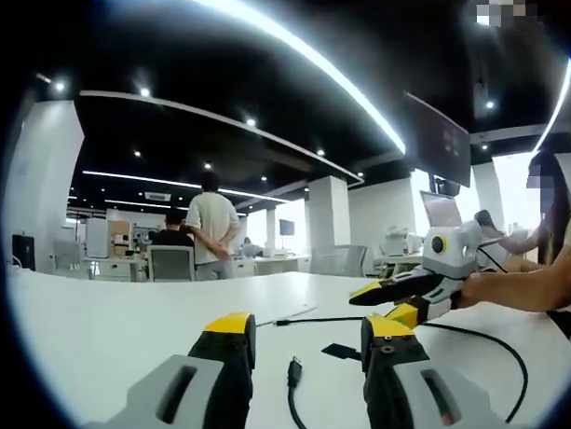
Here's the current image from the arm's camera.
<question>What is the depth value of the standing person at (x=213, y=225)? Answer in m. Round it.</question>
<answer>1.6</answer>
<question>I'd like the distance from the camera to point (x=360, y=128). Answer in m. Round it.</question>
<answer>3.0</answer>
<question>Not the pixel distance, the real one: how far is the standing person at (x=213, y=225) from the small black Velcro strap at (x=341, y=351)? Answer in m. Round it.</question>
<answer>1.5</answer>
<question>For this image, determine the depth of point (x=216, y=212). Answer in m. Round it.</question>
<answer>1.6</answer>
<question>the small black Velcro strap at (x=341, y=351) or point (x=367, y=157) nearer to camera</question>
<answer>small black Velcro strap at (x=341, y=351)</answer>
